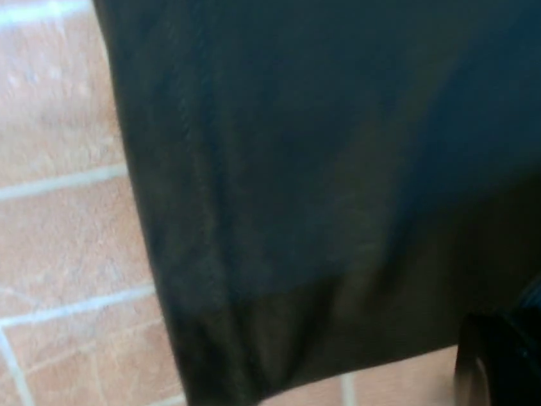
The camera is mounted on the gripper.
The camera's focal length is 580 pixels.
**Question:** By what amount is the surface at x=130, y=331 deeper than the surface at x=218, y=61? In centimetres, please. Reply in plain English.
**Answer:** About 2.9cm further away.

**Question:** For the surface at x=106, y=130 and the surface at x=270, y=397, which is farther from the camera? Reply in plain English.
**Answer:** It would be the surface at x=270, y=397.

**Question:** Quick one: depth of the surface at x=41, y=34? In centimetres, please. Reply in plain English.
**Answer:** Its depth is about 13.4cm.

